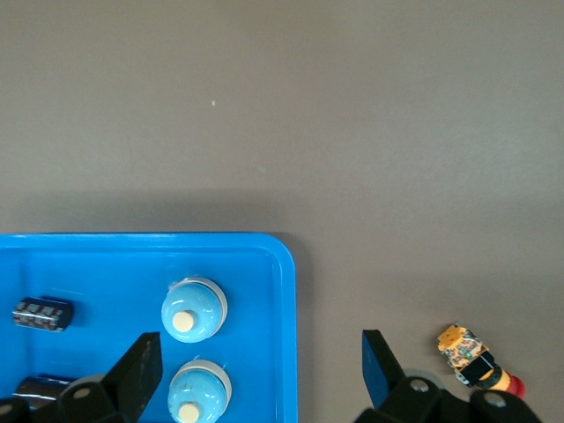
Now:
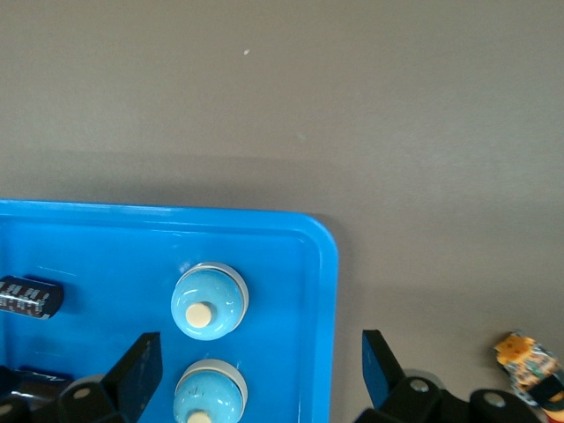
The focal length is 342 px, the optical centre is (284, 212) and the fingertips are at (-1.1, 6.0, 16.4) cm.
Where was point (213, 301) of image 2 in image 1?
[195, 310]
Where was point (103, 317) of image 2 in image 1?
[107, 328]
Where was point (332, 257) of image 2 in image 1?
[290, 269]
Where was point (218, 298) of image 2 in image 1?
[200, 307]
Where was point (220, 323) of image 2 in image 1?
[202, 328]
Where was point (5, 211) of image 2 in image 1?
[23, 244]
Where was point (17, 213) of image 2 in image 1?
[33, 245]
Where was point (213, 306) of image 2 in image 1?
[195, 313]
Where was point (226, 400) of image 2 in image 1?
[211, 394]
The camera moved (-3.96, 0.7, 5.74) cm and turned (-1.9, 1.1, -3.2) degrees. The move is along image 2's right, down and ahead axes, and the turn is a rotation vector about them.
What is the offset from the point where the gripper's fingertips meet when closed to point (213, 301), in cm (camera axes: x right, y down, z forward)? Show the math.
Match in image 1: (195, 310)
Lens distortion: small
With the camera's turn undone = (195, 310) rotated by (1.9, -1.1, 3.2) degrees = (184, 293)
Disparity in x = 184 - 213 = -29 px
Pixels from centre = 184 - 284 = -100 px
Depth = (focal length · move right - pixels from centre · move ahead) / disparity = (342 · (-3.96) - (-100) · 5.74) / (-29) = (-1354.32 - (-574)) / (-29) = -780.32 / (-29) = 26.9 cm
Right of the camera = (x - centre x) · depth / focal length = (213 - 284) · 26.9 / 342 = -5.6 cm
Down from the camera = (y - centre y) · depth / focal length = (301 - 212) · 26.9 / 342 = 7.0 cm
From the fingertips = (right, down, depth) - fingertips = (-5.6, 7.0, 26.9) - (-1.1, 6.0, 16.4) = (-4.5, 1.0, 10.5) cm
Between the fingers? no
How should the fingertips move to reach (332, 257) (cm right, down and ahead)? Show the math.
Match in image 1: (290, 269)
Lens distortion: small
With the camera's turn undone = (290, 269) rotated by (1.9, -1.1, 3.2) degrees = (281, 257)
Disparity in x = 281 - 332 = -51 px
Pixels from centre = 281 - 284 = -3 px
Depth = (focal length · move right - pixels from centre · move ahead) / disparity = (342 · (-3.96) - (-3) · 5.74) / (-51) = (-1354.32 - (-17.22)) / (-51) = -1337.1 / (-51) = 26.2 cm
Right of the camera = (x - centre x) · depth / focal length = (332 - 284) · 26.2 / 342 = 3.7 cm
Down from the camera = (y - centre y) · depth / focal length = (257 - 212) · 26.2 / 342 = 3.4 cm
From the fingertips = (right, down, depth) - fingertips = (3.7, 3.4, 26.2) - (-1.1, 6.0, 16.4) = (4.8, -2.6, 9.8) cm
Between the fingers? no
